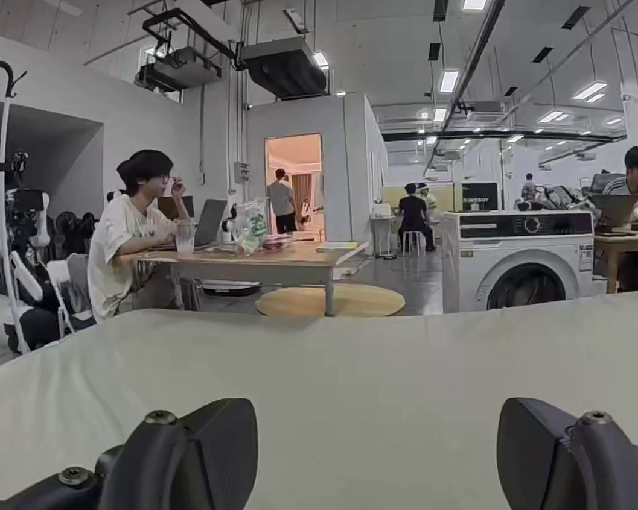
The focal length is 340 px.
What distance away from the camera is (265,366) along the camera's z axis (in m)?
0.678

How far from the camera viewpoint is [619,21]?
3.793 meters

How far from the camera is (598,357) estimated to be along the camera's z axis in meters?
0.502

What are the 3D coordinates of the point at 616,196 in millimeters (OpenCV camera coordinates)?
(1516, -303, 1299)

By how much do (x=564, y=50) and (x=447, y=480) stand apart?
32.147ft

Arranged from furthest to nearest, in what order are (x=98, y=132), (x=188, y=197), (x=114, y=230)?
1. (x=188, y=197)
2. (x=98, y=132)
3. (x=114, y=230)

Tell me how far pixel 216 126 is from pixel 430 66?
538.3cm

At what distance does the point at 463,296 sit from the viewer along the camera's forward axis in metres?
1.235

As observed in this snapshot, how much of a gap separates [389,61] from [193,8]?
5.659 metres

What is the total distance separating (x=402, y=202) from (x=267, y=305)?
4.553m

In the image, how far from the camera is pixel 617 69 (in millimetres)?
4500

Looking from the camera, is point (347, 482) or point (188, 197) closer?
point (347, 482)

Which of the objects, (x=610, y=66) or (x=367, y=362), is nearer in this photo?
(x=367, y=362)

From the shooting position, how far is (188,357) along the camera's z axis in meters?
0.728

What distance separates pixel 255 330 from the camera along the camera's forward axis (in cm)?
92.0

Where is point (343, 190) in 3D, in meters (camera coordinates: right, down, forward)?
(0.441, -1.181, 6.236)

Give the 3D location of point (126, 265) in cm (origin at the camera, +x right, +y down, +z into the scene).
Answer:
(-84.3, 4.9, 137.1)

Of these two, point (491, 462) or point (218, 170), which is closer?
point (491, 462)

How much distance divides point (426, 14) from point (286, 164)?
4.509 m

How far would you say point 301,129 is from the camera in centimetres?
624.4

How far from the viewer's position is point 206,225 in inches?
57.53

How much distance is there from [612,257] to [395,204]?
5.607m

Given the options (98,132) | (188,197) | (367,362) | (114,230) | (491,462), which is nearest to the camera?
(491,462)
